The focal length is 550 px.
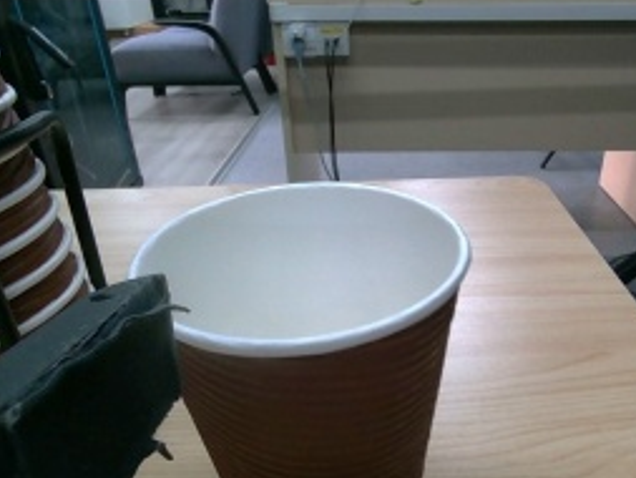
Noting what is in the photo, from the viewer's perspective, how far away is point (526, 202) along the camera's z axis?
0.424 metres

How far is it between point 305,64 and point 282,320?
135.7 cm

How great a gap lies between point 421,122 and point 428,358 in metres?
1.453

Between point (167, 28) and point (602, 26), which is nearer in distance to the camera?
point (602, 26)

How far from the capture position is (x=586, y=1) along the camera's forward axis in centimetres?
130.8

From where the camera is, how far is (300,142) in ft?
5.160

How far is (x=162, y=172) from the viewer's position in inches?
99.42

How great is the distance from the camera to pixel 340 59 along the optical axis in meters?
1.459

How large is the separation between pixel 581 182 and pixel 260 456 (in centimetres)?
229.1

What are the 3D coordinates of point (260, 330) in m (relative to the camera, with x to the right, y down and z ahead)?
(-0.020, 0.033, 0.198)

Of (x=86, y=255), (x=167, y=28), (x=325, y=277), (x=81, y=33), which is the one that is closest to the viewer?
(x=325, y=277)

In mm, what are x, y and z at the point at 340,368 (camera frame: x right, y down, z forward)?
(5, 28, 118)

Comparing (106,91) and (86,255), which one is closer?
(86,255)

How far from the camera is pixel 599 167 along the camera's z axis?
2270 mm

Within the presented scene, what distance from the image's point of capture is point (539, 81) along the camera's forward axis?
1.434 meters

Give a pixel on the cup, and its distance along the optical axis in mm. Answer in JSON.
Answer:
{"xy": [312, 363], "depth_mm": 116}

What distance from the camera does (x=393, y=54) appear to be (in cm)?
143.9

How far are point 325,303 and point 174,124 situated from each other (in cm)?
317.2
